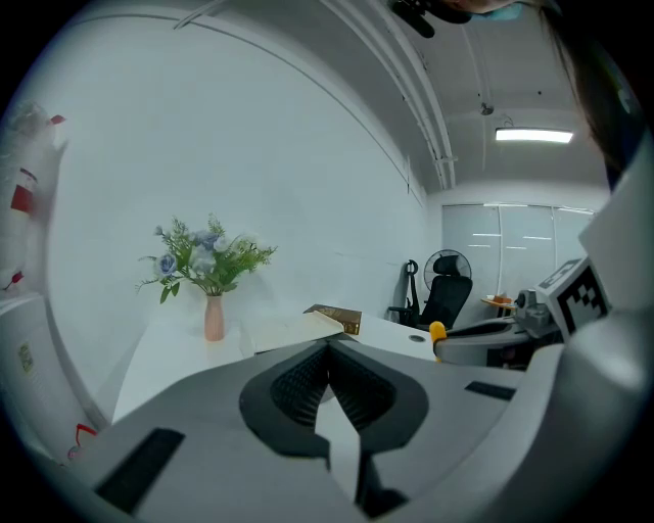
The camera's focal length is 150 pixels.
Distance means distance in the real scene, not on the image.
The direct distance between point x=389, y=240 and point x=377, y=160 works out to 0.7 meters.
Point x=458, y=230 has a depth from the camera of 2.3 meters.
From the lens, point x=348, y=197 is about 0.9 meters away.
